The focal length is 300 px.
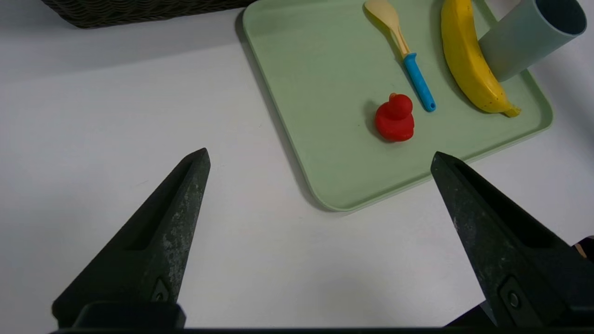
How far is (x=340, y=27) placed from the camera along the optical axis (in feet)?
1.262

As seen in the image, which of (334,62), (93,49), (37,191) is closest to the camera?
(37,191)

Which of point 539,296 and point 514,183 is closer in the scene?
point 539,296

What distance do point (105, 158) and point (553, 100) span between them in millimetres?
592

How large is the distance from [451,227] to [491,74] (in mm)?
201

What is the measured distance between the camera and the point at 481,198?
0.096 metres

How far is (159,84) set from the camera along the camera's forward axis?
0.308 m

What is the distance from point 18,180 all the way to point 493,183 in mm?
496

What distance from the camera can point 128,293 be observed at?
6.3 centimetres

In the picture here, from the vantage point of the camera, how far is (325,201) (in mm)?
307

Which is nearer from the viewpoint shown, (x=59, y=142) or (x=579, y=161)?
(x=59, y=142)

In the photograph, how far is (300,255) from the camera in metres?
0.288

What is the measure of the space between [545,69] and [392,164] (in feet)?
1.099

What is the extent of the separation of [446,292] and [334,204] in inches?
5.92

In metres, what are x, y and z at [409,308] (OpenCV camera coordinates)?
(0.113, 0.139, 0.297)

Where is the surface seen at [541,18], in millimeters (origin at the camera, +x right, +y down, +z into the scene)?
(263, -162, 318)

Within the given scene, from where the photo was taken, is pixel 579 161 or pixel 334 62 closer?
pixel 334 62

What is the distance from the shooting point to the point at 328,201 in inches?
12.15

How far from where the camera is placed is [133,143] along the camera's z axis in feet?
0.932

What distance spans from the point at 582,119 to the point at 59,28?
2.251ft

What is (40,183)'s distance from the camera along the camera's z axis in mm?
256

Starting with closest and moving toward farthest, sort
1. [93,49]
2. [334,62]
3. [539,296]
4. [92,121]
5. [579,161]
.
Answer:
[539,296] < [92,121] < [93,49] < [334,62] < [579,161]

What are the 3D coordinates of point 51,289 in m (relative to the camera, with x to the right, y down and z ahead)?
(-0.194, 0.095, 0.235)
